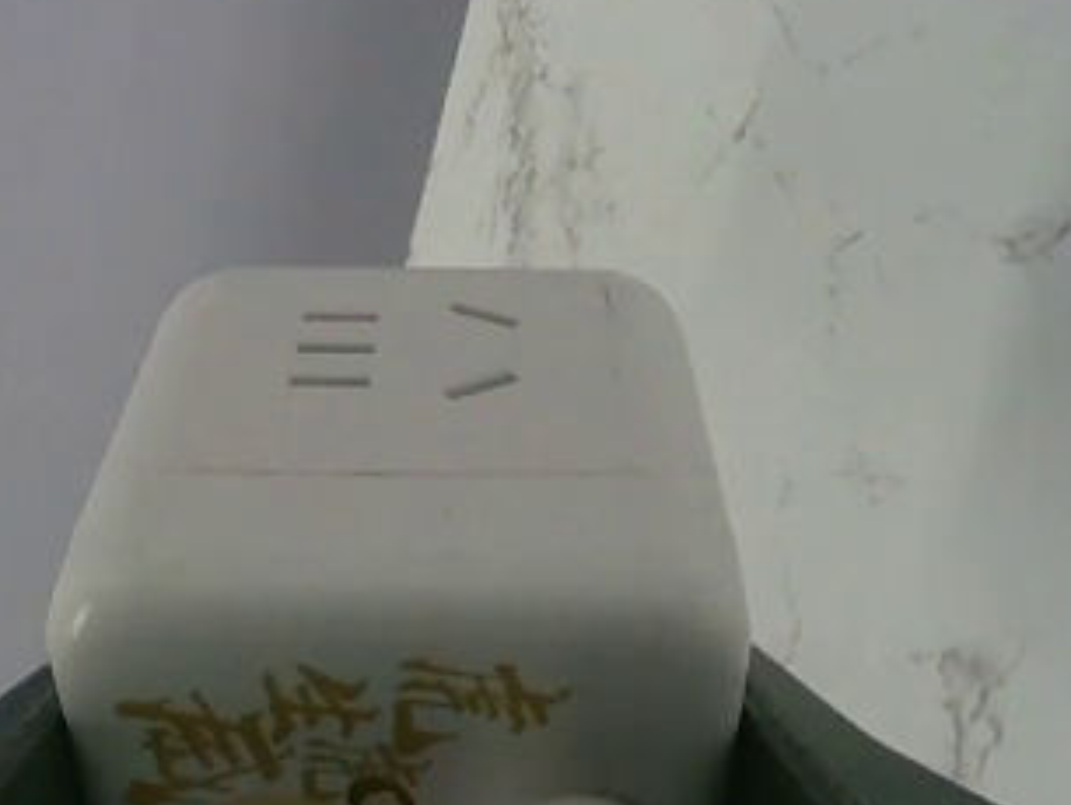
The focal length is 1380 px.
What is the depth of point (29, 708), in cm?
11.4
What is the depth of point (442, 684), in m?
0.104
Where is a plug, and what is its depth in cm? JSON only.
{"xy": [397, 635], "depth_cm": 10.2}
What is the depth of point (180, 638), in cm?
10.3
